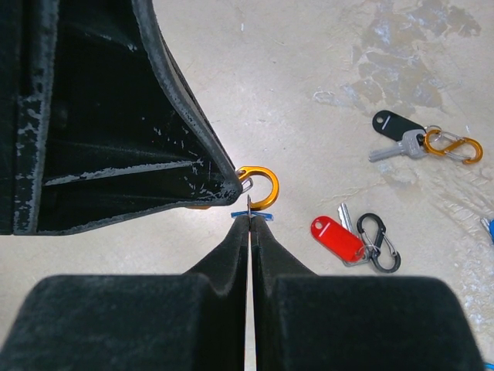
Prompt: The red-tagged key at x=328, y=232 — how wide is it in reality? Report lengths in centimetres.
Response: 2.2 cm

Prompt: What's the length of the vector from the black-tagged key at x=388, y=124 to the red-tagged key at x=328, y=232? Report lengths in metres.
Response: 0.112 m

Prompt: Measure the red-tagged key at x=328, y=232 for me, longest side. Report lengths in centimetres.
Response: 4.9 cm

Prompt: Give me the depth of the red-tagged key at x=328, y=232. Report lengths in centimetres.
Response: 25.7 cm

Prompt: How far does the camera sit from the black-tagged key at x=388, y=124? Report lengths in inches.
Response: 10.7 in

